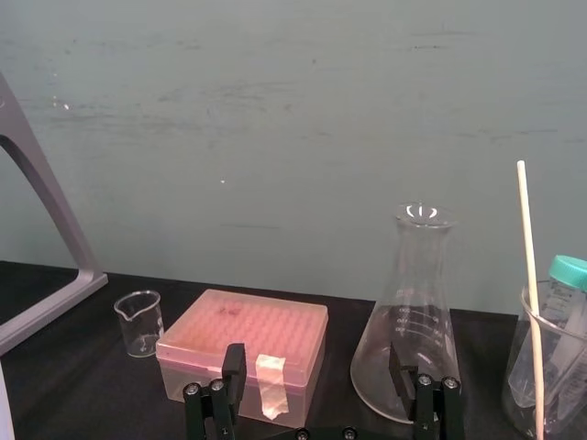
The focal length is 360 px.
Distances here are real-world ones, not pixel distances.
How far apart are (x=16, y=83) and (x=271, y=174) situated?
536 mm

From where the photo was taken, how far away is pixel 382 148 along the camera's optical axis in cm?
59.5

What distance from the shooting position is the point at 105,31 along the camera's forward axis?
0.62 meters

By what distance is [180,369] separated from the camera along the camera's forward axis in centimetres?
26.1

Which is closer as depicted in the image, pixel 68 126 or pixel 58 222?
pixel 58 222

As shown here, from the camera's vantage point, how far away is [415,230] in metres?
0.23

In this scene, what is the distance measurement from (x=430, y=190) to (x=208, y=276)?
47.5 centimetres

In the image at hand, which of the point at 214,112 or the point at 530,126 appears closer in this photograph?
the point at 530,126

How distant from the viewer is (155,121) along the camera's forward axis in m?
0.67

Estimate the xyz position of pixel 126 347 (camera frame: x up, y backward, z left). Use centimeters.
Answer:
(-11.6, -34.0, 16.2)

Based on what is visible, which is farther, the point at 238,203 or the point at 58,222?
the point at 238,203

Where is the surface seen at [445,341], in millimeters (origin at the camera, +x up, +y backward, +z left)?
(-79, -245, -101)

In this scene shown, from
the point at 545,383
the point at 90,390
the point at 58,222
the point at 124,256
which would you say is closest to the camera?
the point at 545,383

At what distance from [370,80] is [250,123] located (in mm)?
211

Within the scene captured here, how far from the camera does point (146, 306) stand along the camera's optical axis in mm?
340

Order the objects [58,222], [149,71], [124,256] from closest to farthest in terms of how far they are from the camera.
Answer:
[58,222]
[149,71]
[124,256]

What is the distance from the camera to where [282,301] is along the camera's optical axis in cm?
31.3

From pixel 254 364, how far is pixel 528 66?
55.0 centimetres

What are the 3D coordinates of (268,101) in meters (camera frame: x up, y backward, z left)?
(0.210, -0.608, 0.049)

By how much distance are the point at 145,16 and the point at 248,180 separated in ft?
1.05

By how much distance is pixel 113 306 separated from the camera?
0.40 m

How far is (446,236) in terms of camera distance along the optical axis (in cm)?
23.6

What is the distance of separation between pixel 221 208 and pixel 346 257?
257 millimetres
